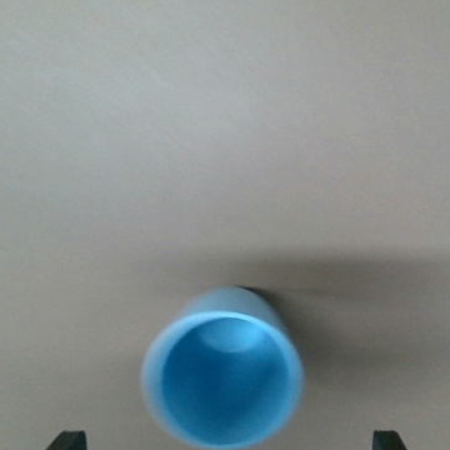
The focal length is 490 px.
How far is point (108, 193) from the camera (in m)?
0.329
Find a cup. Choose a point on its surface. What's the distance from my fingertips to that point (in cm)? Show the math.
Where the fingertips would meet: at (231, 441), depth ≈ 16.4 cm
Cup: at (223, 384), depth ≈ 32.6 cm
Forward = object depth - fingertip depth = 32.6 - 16.4 = 16.2 cm
Right of the fingertips ≈ -1.5 cm
Down from the fingertips ≈ 2.3 cm
Distance = √(forward² + right² + down²) = √(16.2² + (-1.5)² + 2.3²) = 16.4 cm
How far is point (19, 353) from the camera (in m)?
0.352
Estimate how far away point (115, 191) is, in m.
0.329
